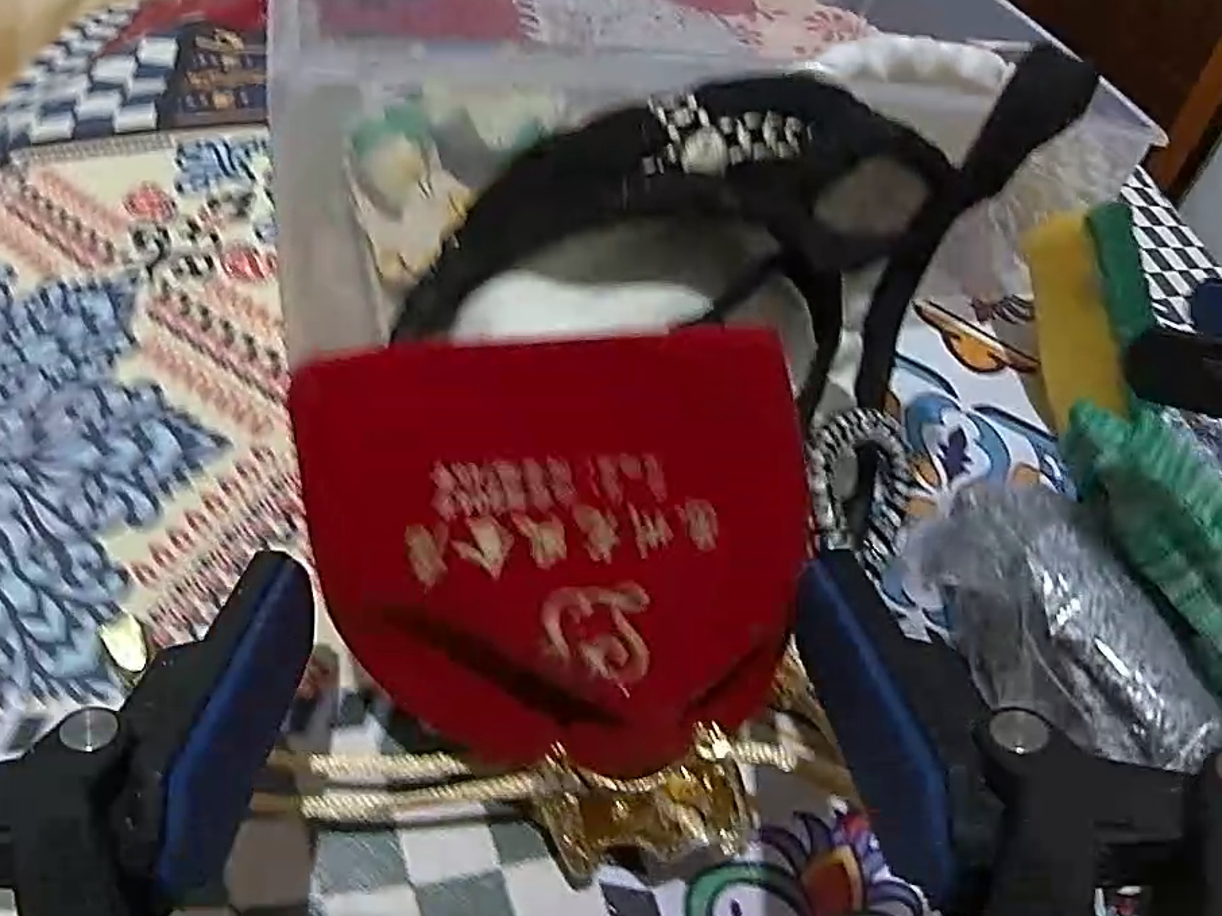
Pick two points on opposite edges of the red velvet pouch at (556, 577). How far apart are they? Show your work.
Real size ≈ 6.0 cm
Edges: (543, 340), (566, 755)
Apparent size = √((566 - 543)² + (755 - 340)²) = 416 px
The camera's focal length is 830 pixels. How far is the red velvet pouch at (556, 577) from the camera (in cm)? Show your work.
Distance from the camera = focal length × real size / apparent size = 830 × 6.0 / 416 = 12.0 cm
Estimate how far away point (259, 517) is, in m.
0.15
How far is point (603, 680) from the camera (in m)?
0.10
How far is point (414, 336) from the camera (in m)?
0.14
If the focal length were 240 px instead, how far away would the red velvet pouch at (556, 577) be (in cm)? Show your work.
Distance from the camera = focal length × real size / apparent size = 240 × 6.0 / 416 = 3.5 cm
